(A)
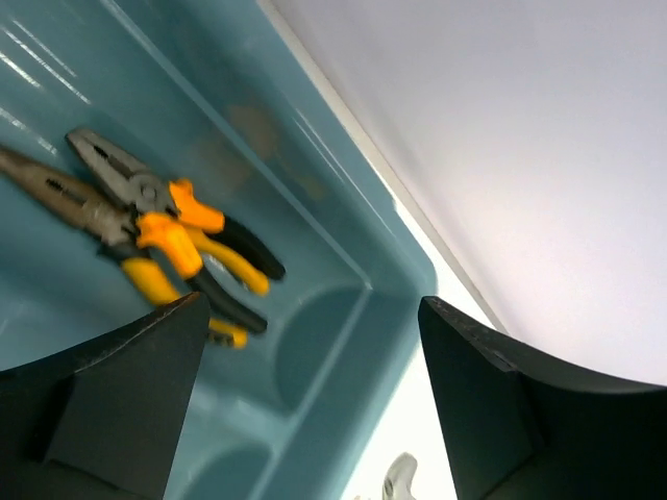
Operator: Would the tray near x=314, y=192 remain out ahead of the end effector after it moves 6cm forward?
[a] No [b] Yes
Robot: [b] Yes
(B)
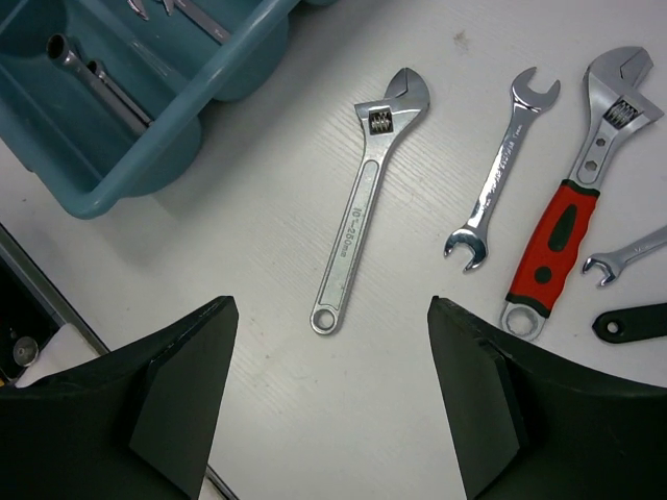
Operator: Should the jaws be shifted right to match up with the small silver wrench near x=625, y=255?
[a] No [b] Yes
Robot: [b] Yes
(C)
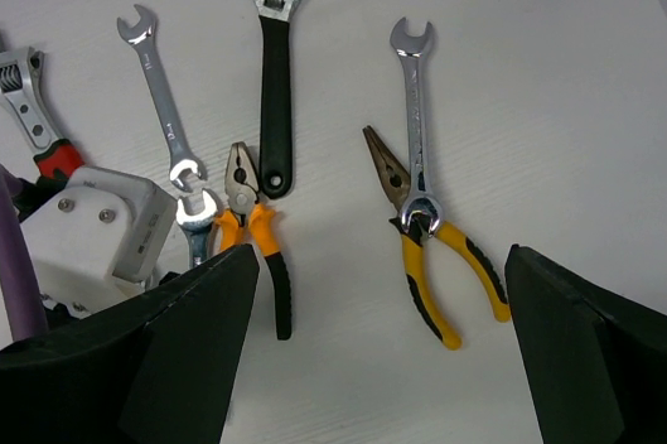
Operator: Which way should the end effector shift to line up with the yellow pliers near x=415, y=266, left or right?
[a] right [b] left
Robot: [a] right
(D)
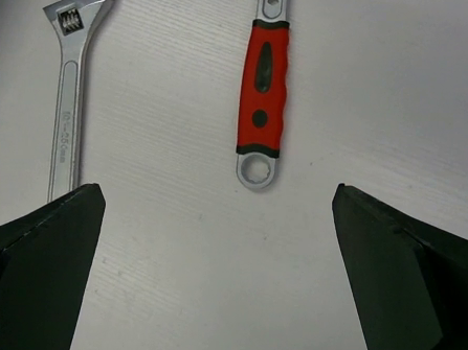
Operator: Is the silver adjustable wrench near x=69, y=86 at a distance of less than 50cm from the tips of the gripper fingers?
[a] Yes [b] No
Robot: [a] Yes
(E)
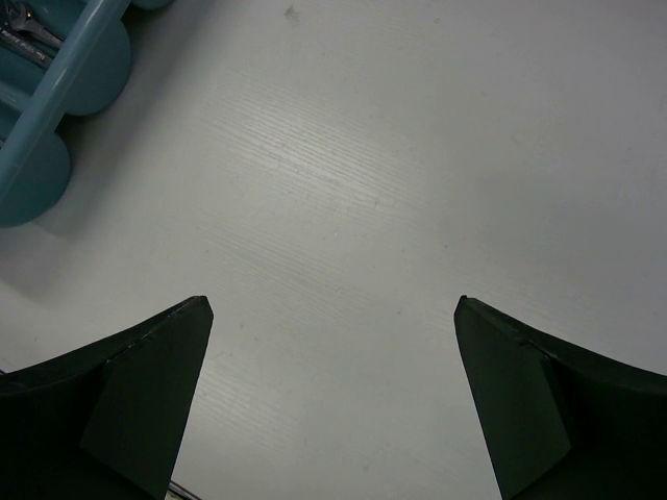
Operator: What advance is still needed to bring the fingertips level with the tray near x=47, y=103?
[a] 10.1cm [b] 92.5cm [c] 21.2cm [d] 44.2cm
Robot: [c] 21.2cm
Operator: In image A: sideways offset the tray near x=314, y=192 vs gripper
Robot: Left by 0.3cm.
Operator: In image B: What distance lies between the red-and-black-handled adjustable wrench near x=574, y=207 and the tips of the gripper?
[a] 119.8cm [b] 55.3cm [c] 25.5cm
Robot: [c] 25.5cm
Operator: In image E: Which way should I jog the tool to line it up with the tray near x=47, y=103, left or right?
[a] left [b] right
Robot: [a] left
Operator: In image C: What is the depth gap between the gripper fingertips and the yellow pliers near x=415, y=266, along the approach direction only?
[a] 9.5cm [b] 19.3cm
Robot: [a] 9.5cm
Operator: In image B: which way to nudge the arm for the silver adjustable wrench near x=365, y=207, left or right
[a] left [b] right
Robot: [b] right
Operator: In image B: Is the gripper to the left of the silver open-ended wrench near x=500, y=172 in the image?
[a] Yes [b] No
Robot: [a] Yes
